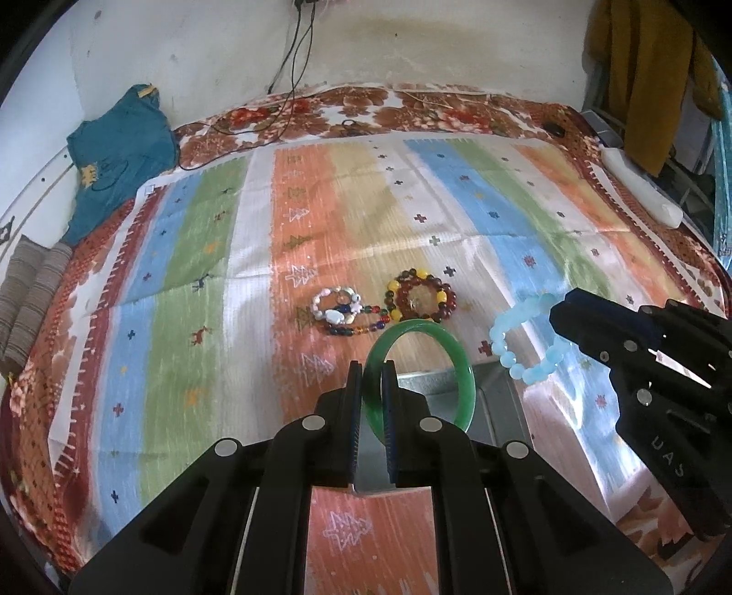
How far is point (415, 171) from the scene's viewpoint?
514 millimetres

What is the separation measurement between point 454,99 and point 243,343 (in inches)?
37.52

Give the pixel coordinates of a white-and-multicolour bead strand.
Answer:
[341,313]

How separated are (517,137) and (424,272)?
2.367 ft

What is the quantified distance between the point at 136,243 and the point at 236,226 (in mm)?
250

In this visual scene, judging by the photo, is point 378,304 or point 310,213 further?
point 310,213

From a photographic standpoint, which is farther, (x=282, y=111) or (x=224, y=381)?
(x=282, y=111)

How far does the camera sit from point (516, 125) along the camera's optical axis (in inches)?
28.16

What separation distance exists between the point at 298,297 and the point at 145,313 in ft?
0.794

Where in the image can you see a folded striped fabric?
[26,281]

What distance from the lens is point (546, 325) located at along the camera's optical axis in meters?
0.312

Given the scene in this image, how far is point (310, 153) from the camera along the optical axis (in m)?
0.559

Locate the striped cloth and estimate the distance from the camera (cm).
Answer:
(205, 283), 34.0 cm

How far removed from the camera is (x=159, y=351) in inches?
11.06

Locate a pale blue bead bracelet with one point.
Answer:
(508, 356)

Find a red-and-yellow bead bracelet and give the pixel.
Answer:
(421, 298)

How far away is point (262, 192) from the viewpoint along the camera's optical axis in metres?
0.466

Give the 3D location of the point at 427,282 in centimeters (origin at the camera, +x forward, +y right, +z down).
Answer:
(34.4, 7.1, -2.5)

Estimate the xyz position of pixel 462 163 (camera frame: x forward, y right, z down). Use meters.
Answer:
(0.554, 0.206, -0.311)

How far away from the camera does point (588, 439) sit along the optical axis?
218mm

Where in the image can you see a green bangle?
(461, 366)

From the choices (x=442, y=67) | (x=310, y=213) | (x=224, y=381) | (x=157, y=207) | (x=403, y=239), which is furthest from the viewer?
(x=442, y=67)

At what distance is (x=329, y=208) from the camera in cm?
44.1
